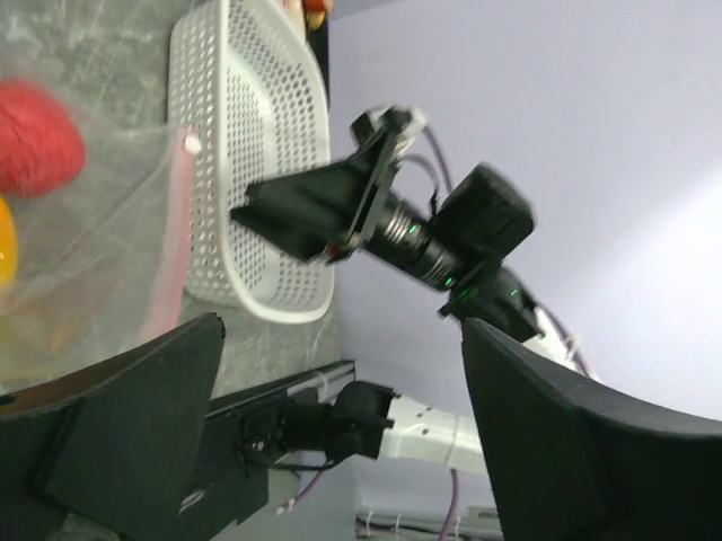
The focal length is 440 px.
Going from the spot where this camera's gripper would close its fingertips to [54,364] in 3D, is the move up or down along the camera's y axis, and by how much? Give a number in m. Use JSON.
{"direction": "down", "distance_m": 0.047}

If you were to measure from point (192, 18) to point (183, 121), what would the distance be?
10.5cm

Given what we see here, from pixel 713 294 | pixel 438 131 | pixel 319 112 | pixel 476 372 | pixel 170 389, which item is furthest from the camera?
pixel 438 131

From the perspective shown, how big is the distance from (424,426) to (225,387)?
231 mm

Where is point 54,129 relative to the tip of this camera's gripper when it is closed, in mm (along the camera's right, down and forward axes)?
(-174, -103, 108)

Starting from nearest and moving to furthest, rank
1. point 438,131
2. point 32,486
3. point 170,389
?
point 32,486 < point 170,389 < point 438,131

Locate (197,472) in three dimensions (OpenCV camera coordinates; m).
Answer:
(-0.158, 0.195, 0.428)

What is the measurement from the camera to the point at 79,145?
0.907ft

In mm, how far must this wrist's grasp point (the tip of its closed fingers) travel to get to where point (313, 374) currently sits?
560

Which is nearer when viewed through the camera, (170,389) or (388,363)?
(170,389)

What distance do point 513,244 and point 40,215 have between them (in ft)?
1.186

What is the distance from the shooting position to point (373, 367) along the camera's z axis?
2.823 ft

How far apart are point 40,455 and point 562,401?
3.42 inches

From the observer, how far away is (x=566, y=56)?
76.5 cm

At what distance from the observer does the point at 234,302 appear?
1.397 feet

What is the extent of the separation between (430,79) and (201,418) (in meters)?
0.848

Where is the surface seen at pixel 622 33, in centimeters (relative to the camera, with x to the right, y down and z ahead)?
(44.4, -40.6, 73.7)

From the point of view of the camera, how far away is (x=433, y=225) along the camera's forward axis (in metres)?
0.391

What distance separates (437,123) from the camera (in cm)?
83.8

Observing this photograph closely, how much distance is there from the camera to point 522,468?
0.096 metres

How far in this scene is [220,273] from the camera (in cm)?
38.3

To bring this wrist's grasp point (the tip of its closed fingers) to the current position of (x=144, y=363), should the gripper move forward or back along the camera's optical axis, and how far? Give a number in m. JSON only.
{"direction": "back", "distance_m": 0.051}

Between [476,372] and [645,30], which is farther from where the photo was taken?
[645,30]

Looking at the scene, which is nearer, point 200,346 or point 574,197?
point 200,346

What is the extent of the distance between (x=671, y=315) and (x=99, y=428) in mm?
828

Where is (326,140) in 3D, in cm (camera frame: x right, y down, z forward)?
(-4.5, -18.2, 60.2)

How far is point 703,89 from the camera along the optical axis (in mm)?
696
